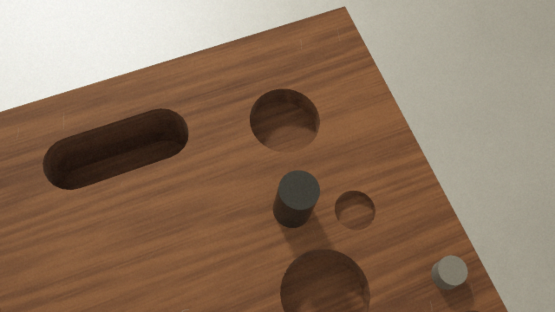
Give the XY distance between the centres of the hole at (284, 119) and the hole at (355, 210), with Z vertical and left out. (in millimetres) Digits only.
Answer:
54
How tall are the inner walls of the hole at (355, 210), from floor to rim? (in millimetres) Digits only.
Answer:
5
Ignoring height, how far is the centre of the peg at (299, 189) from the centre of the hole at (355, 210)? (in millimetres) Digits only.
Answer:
29
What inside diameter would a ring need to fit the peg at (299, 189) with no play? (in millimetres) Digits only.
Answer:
17
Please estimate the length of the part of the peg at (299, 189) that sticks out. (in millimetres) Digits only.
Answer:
26
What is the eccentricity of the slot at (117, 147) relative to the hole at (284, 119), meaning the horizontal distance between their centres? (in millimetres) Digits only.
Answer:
78
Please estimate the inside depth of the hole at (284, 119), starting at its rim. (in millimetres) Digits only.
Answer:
14
